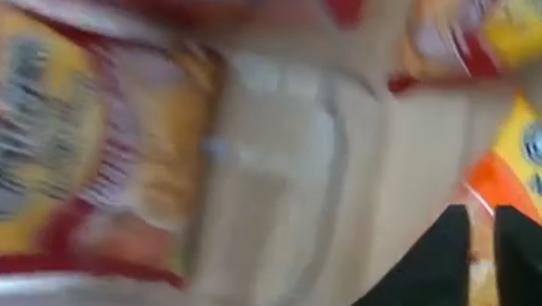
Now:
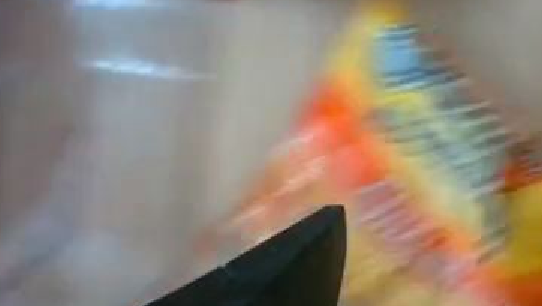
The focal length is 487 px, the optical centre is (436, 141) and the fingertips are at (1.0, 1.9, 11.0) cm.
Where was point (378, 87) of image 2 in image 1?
[532, 167]
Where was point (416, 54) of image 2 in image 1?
out of view
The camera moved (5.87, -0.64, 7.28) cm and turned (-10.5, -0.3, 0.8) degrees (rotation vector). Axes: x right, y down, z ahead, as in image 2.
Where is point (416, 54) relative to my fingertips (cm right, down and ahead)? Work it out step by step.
In image 1: out of view, so can't triangulate
Depth: about 16.9 cm
Right of the camera = (x - centre x) * depth / focal length = (416 - 436) * 16.9 / 487 = -0.7 cm
Down from the camera = (y - centre y) * depth / focal length = (54 - 141) * 16.9 / 487 = -3.0 cm
From the fingertips = (right, down, depth) - fingertips = (-0.7, -3.0, 16.9) - (1.0, 1.9, 11.0) = (-1.7, -4.9, 5.9) cm
Would the fingertips close on that exact spot? no
